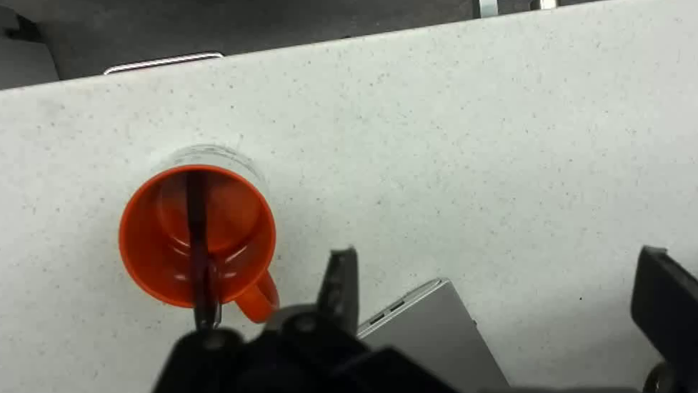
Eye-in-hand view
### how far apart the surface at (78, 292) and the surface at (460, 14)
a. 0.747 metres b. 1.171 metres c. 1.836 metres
b

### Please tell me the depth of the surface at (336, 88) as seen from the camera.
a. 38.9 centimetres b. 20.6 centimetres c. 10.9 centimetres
a

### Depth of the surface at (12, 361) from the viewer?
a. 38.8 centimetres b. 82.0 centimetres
a

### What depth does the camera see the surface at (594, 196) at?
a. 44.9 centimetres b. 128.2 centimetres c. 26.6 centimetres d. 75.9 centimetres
a

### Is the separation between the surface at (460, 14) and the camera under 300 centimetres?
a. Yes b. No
a

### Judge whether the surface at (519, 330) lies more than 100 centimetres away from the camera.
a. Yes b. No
b

